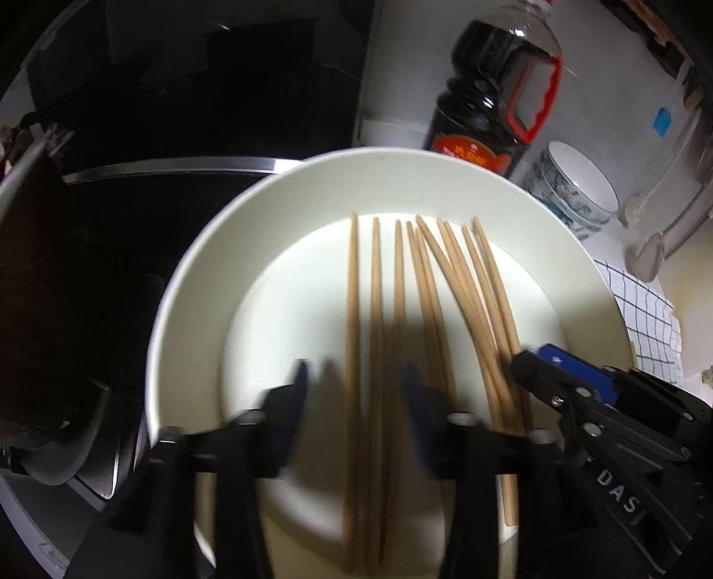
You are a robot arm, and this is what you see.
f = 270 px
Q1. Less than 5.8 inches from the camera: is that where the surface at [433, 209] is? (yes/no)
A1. No.

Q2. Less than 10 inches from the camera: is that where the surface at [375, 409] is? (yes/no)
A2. Yes.

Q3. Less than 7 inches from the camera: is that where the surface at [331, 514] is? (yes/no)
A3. Yes.

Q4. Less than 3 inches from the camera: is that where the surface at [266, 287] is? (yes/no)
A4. No.

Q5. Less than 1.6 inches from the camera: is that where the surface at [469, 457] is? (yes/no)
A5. No.

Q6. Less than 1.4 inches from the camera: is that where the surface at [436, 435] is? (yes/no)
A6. No.

